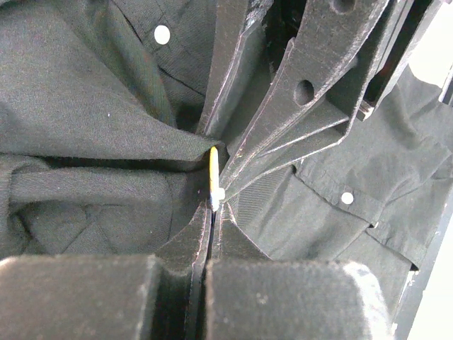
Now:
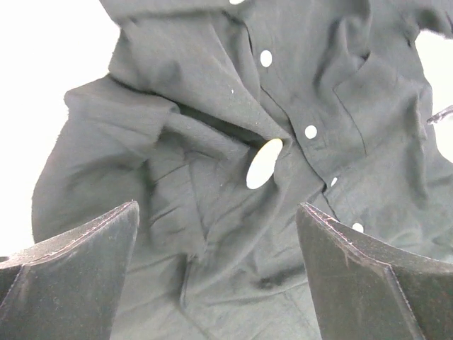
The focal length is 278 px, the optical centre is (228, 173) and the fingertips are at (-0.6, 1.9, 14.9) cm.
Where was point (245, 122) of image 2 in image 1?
[146, 152]
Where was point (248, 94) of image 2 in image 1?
[134, 109]
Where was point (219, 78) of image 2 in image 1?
[82, 102]
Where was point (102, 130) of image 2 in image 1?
out of view
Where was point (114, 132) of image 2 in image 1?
out of view
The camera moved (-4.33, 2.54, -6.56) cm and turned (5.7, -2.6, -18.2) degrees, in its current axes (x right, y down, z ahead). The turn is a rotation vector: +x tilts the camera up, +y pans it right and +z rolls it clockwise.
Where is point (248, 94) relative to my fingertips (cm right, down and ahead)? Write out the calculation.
Same point in image 1: (134, 109)
Lens distortion: small
Corrected for the turn = (134, 109) rotated by (-5.7, 2.6, 18.2) degrees = (169, 115)
Shift in x = 169 - 248 = -79 px
Pixels from centre = 169 - 228 = -59 px
Depth = (focal length * move right - pixels from centre * move ahead) / shift = (278 * (-4.33) - (-59) * (-6.56)) / (-79) = (-1203.74 - 387.04) / (-79) = -1590.78 / (-79) = 20.1 cm
Right of the camera = (x - centre x) * depth / focal length = (248 - 228) * 20.1 / 278 = 1.4 cm
Down from the camera = (y - centre y) * depth / focal length = (94 - 173) * 20.1 / 278 = -5.7 cm
Offset = (right, down, depth) - fingertips = (1.4, -5.7, 20.1) - (-0.6, 1.9, 14.9) = (2.0, -7.6, 5.2) cm
Between the fingers? no
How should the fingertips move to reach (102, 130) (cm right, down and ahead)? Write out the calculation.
Same point in image 1: out of view, so can't triangulate
Estimated depth: about 16.3 cm
Right of the camera = (x - centre x) * depth / focal length = (102 - 228) * 16.3 / 278 = -7.4 cm
Down from the camera = (y - centre y) * depth / focal length = (130 - 173) * 16.3 / 278 = -2.5 cm
Offset = (right, down, depth) - fingertips = (-7.4, -2.5, 16.3) - (-0.6, 1.9, 14.9) = (-6.8, -4.4, 1.4) cm
Between the fingers? no
